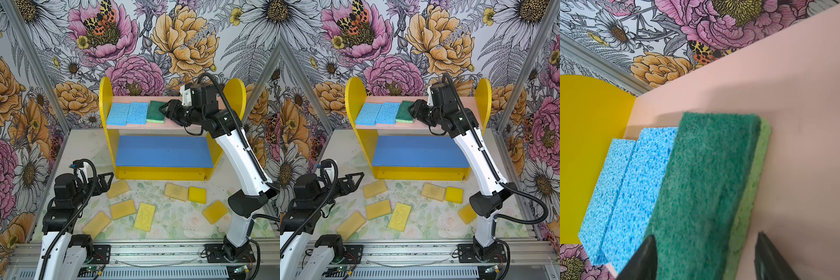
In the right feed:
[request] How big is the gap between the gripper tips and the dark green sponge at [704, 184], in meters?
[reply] 0.030
